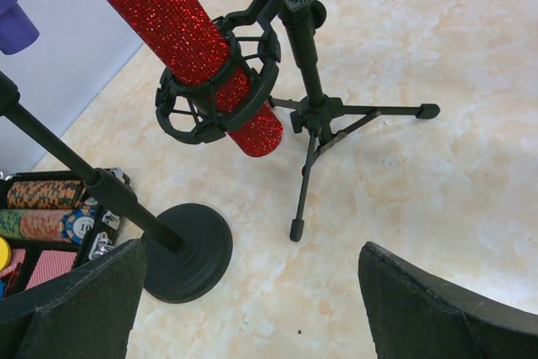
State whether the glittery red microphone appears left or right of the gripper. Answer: Left.
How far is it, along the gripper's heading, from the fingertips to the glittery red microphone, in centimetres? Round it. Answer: 12 cm.
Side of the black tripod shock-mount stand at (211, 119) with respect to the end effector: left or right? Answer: Left.
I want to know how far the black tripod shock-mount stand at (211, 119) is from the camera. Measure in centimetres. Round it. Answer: 24 cm.
